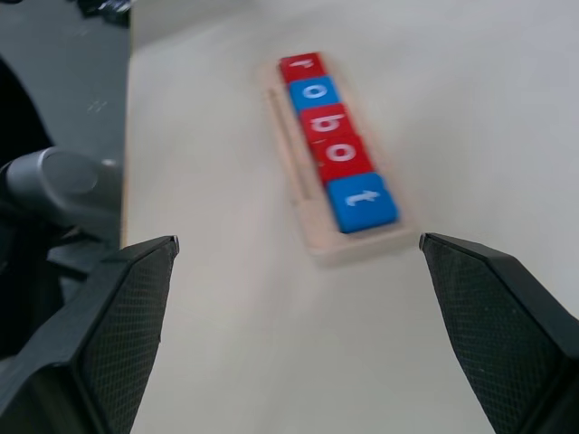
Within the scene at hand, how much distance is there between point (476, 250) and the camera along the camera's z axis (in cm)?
8.1

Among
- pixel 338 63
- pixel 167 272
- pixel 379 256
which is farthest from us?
pixel 338 63

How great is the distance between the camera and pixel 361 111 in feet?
0.793

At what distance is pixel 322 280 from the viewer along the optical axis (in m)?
0.179

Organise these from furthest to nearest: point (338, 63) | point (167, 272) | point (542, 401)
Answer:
point (338, 63) > point (167, 272) > point (542, 401)

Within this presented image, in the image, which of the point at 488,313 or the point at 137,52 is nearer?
the point at 488,313

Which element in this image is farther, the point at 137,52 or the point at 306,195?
the point at 137,52

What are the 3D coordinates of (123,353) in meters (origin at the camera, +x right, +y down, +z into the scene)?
(-0.030, 0.026, 0.067)

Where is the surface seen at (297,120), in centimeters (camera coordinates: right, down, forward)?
(0.9, -6.4, 23.9)

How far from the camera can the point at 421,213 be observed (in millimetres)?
192

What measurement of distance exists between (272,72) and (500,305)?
0.249 m

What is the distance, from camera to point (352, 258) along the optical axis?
184 millimetres

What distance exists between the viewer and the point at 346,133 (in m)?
0.217

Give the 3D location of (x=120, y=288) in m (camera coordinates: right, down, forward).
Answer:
(-0.031, 0.014, 0.067)

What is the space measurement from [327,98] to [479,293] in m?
0.185

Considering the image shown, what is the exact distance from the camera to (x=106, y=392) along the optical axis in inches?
2.40

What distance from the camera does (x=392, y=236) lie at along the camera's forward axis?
187 millimetres

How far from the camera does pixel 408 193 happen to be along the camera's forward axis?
201mm

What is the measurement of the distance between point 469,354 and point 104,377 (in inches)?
2.95

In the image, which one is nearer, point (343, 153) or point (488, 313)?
point (488, 313)

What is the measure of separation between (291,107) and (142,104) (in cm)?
12.4
